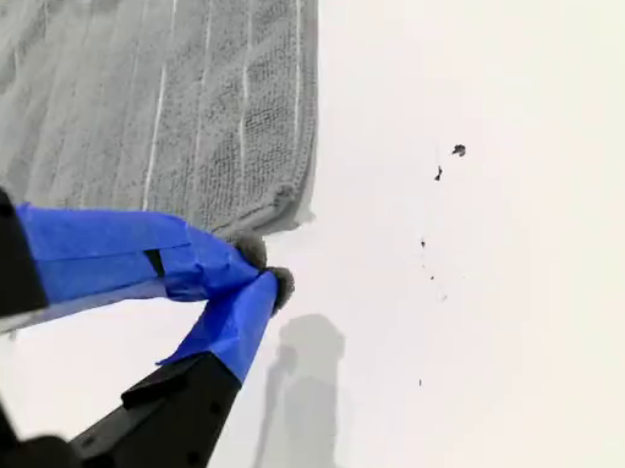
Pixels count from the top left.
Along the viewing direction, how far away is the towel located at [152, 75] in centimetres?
26.0 centimeters

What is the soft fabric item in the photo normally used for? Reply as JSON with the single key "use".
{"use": "drying or wiping things"}

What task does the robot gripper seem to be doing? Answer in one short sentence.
It seems to be handling a towel by its corner, perhaps to fold or move it.

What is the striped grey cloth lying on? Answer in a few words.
A white surface

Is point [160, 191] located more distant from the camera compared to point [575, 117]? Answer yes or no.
yes

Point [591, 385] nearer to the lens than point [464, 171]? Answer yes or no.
yes

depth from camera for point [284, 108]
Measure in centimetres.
19.6 centimeters

